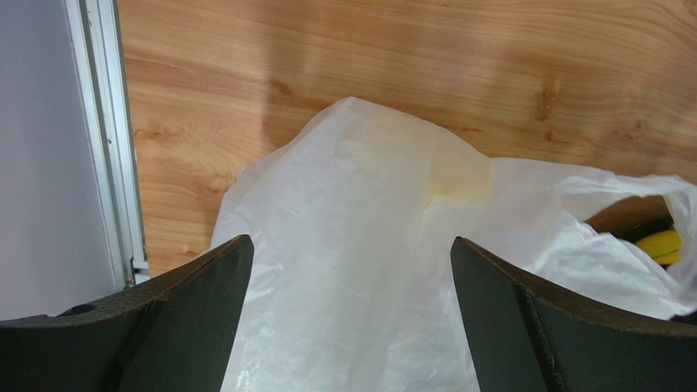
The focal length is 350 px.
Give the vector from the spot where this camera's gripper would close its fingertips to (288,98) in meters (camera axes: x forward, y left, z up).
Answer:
(0.124, 0.049, 0.097)

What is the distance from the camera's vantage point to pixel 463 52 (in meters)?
0.264

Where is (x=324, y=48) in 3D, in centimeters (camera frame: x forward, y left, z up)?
(25.7, 2.1, 11.0)

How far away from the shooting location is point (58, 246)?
308mm

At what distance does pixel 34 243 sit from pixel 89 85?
139 millimetres

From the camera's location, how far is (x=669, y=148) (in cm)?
31.6

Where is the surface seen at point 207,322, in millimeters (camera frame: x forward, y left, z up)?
(103, 43, -36)

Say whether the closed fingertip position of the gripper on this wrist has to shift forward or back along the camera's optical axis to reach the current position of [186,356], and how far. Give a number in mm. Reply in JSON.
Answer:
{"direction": "back", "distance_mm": 59}

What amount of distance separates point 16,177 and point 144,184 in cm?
8.5

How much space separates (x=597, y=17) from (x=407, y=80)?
144mm

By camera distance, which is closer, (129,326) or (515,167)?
(129,326)

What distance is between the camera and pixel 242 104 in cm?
27.3

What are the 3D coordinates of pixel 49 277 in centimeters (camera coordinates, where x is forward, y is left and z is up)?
(31.0, 27.0, -6.9)

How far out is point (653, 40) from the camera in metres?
0.267

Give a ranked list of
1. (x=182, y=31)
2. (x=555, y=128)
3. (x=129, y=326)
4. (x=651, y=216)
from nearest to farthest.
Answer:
(x=129, y=326) → (x=182, y=31) → (x=555, y=128) → (x=651, y=216)

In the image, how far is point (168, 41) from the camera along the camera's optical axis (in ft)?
0.811

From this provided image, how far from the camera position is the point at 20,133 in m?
0.259

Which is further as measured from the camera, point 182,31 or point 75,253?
point 75,253

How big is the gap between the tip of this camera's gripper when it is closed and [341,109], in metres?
0.147

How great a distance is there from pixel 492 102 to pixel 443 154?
0.057 m

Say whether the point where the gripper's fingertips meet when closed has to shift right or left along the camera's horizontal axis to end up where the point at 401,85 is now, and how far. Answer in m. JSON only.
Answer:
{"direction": "right", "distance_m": 0.038}

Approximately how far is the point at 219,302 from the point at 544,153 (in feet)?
0.984

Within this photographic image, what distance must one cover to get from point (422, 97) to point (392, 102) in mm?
24

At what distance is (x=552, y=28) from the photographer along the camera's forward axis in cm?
25.9

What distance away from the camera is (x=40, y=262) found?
299 mm

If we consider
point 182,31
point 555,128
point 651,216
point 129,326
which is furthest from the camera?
point 651,216

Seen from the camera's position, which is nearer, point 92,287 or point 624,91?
point 624,91
